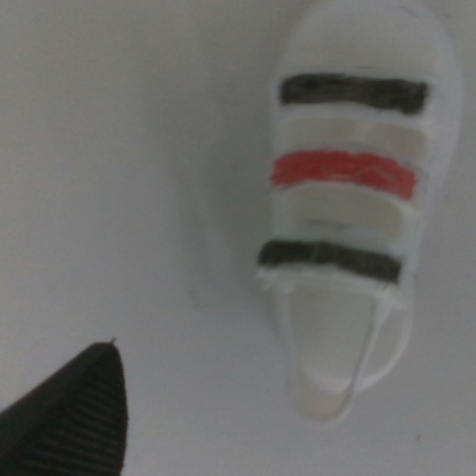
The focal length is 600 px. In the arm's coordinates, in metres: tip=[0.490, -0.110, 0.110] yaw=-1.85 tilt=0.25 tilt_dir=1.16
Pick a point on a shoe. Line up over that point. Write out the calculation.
Shoe: at (347, 198)
Going straight down, the gripper lands at: (343, 298)
Offset right in the picture ≈ 0.000 m
Offset up in the picture ≈ 0.026 m
Picture right, in the arm's axes = (cos(yaw), sin(yaw)) = (cos(-1.85), sin(-1.85)) = (-0.276, -0.961)
Picture up, in the arm's axes = (-sin(yaw), cos(yaw)) = (0.961, -0.276)
Move = offset right · picture right + offset up · picture up = 0.000 · (-0.276, -0.961) + 0.026 · (0.961, -0.276) = (0.025, -0.007) m
Goal = tip + move = (0.490, -0.110) + (0.025, -0.007) = (0.515, -0.117) m
Length of the move = √(0.025² + (-0.007)²) = 0.026 m
Lined up to begin with (within 0.02 m)? 0.026 ≥ 0.02, so no
